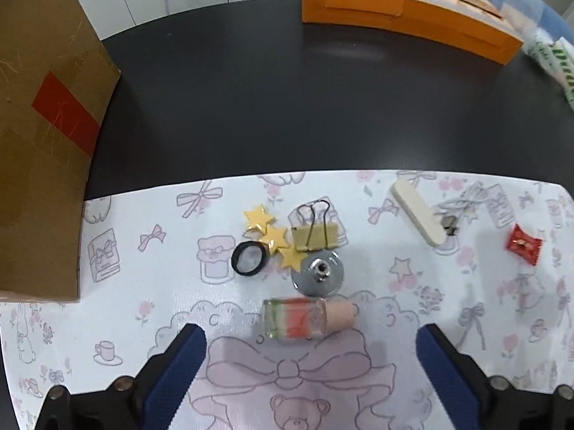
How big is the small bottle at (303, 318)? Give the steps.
Real span ≈ 6.2 cm
Opposite edges: (264, 318), (354, 318)
Span in the image = 354 - 264 = 90 px
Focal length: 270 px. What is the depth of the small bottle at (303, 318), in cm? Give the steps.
Distance = focal length * real span / span in the image = 270 * 6.2 / 90 = 18.6 cm
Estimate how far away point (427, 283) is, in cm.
20.7
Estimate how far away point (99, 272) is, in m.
0.191
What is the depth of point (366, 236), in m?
0.212
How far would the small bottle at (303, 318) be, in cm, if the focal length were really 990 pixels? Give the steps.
Distance = focal length * real span / span in the image = 990 * 6.2 / 90 = 68.2 cm
